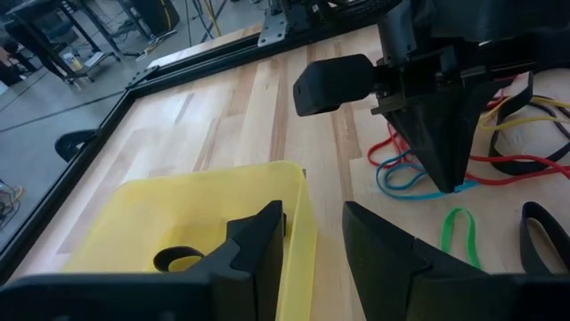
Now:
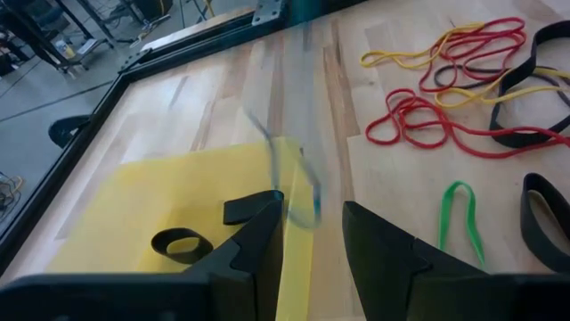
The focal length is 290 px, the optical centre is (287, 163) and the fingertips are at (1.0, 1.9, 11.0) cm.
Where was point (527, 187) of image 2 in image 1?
[526, 215]
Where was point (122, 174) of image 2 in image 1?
[127, 190]
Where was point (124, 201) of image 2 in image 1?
[128, 218]
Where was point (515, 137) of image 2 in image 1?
[513, 165]
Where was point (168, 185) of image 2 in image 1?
[172, 203]
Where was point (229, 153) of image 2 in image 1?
[233, 173]
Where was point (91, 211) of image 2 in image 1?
[96, 228]
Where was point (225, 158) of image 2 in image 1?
[229, 177]
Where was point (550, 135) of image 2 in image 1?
[548, 164]
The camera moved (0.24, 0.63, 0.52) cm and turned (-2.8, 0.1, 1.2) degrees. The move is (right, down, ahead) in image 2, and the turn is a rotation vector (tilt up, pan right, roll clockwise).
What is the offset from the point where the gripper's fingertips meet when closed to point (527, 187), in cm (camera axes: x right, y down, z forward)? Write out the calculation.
Same point in image 1: (526, 215)
Lens distortion: small
Corrected for the turn = (526, 215) rotated by (2.8, -0.1, -1.2) degrees = (524, 195)
Parallax in y = 195 − 187 = 8 px, too small to triangulate
Depth by eye ≈ 18.3 cm
Right of the camera ≈ 15.4 cm
Down from the camera ≈ 1.6 cm
From the fingertips = (right, down, depth) − fingertips = (15.4, 1.6, 18.3) − (1.0, 1.9, 11.0) = (14.4, -0.3, 7.3) cm
Would the fingertips close on that exact spot? no
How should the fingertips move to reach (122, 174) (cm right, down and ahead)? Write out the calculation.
Same point in image 1: (127, 190)
Lens distortion: small
Corrected for the turn = (127, 190) rotated by (2.8, -0.1, -1.2) degrees = (127, 179)
Parallax in x = 127 − 122 = 5 px, too small to triangulate
Depth by eye ≈ 25.9 cm
Right of the camera ≈ -14.9 cm
Down from the camera ≈ 1.0 cm
From the fingertips = (right, down, depth) − fingertips = (-14.9, 1.0, 25.9) − (1.0, 1.9, 11.0) = (-15.9, -0.9, 14.9) cm
Would the fingertips close on that exact spot? no
